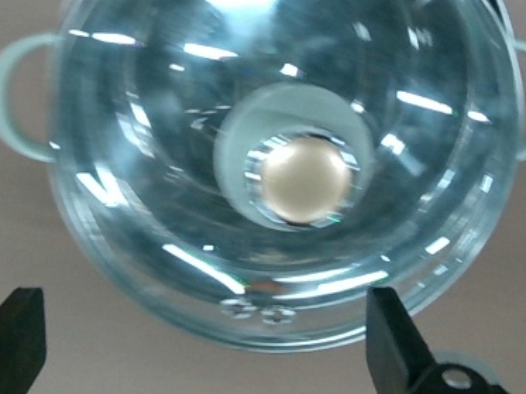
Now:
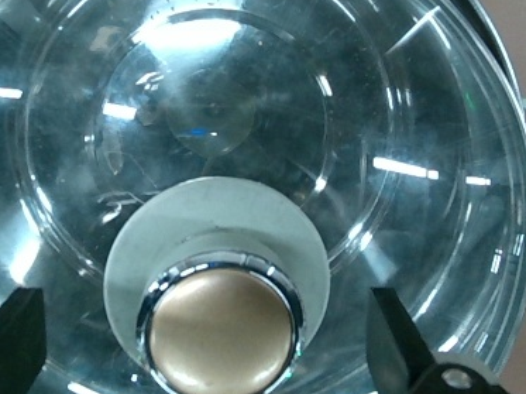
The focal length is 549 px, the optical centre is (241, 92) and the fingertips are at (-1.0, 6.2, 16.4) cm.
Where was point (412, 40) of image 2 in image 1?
out of view
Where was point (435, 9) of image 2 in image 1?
out of view
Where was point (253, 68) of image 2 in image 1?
[307, 17]
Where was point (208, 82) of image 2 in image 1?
[272, 27]
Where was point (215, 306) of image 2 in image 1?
[302, 160]
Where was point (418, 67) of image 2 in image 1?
[437, 19]
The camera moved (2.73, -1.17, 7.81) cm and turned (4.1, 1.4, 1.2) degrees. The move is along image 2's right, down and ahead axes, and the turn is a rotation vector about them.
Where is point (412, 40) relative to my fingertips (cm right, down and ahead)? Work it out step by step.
Match in image 1: out of view, so can't triangulate
Estimated depth ≈ 19.5 cm
Right of the camera = (x − centre x) × depth / focal length = (412 − 241) × 19.5 / 549 = 6.1 cm
Down from the camera = (y − centre y) × depth / focal length = (40 − 92) × 19.5 / 549 = -1.8 cm
Offset = (right, down, depth) − fingertips = (6.1, -1.8, 19.5) − (-1.0, 6.2, 16.4) = (7.1, -8.0, 3.1) cm
If I closed now, would that point be between the fingertips? no
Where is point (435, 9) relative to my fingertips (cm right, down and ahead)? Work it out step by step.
Match in image 1: out of view, so can't triangulate
Estimated depth ≈ 18.4 cm
Right of the camera = (x − centre x) × depth / focal length = (435 − 241) × 18.4 / 549 = 6.5 cm
Down from the camera = (y − centre y) × depth / focal length = (9 − 92) × 18.4 / 549 = -2.8 cm
Offset = (right, down, depth) − fingertips = (6.5, -2.8, 18.4) − (-1.0, 6.2, 16.4) = (7.5, -9.0, 2.0) cm
If I closed now, would that point be between the fingertips? no
